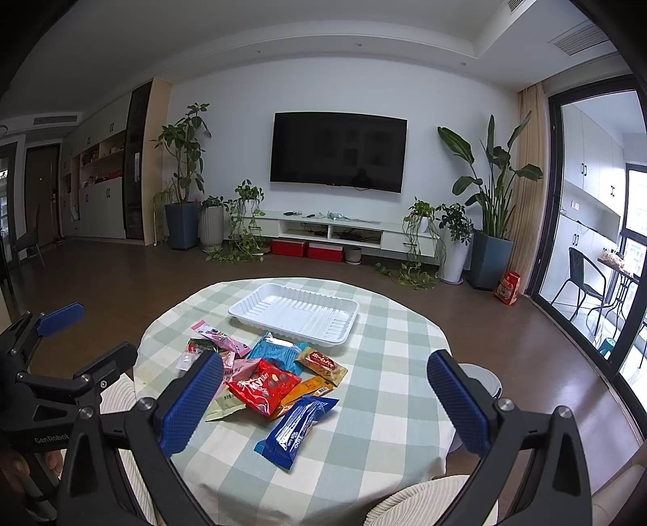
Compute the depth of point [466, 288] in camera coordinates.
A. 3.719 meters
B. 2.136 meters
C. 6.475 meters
B
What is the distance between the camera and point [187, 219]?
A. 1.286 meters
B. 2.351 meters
B
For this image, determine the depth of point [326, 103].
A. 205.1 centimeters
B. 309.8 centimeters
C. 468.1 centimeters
A
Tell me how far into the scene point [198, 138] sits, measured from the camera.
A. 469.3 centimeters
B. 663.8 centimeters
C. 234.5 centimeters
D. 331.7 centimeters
C
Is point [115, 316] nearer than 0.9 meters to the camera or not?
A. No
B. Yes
A
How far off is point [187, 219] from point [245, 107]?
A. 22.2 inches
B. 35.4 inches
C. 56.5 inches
C
